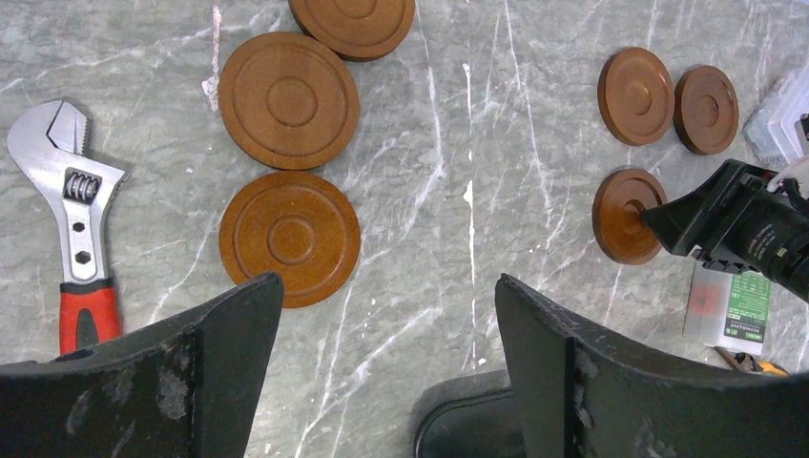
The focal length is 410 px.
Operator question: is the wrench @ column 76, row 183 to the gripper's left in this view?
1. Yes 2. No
1.
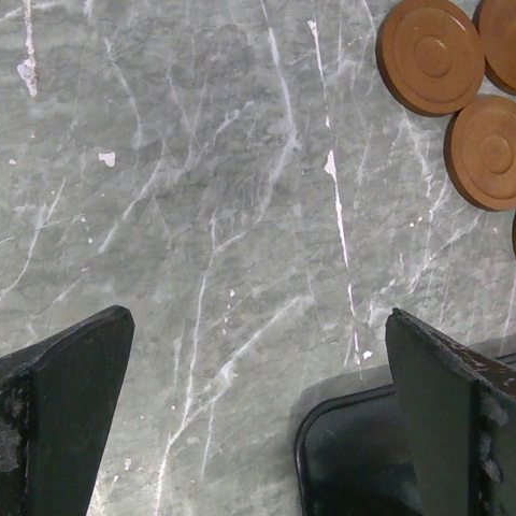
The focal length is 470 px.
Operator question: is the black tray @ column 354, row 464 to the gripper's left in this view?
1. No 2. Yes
1.
